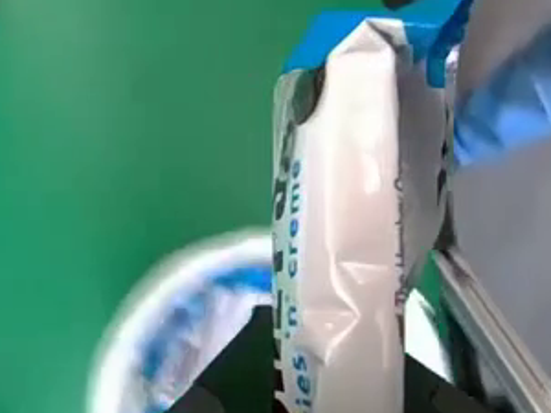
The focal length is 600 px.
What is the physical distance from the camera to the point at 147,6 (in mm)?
337

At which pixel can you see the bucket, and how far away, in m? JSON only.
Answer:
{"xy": [184, 338], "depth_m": 0.318}

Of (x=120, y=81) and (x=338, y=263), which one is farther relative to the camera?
(x=120, y=81)

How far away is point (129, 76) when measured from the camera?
334 millimetres

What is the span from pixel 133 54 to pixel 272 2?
8.8cm

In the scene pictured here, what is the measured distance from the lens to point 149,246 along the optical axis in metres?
0.336

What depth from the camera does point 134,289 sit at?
1.095ft

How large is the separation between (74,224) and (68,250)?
0.015 meters

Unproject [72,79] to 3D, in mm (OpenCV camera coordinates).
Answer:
(-112, -70, 326)

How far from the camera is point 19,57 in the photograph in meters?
0.319

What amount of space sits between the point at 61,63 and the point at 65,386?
179 millimetres

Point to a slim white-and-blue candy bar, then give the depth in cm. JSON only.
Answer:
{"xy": [349, 228], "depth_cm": 7.3}

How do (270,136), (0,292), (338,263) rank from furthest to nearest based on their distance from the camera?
(270,136), (0,292), (338,263)

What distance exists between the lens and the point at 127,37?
0.334 meters

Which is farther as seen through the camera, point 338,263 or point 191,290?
point 191,290

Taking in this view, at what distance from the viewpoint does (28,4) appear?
32.1cm

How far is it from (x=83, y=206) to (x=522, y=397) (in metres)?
0.263

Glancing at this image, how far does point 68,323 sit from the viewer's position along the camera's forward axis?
0.324 metres

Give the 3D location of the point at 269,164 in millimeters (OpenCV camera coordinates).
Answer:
(-4, -25, 354)
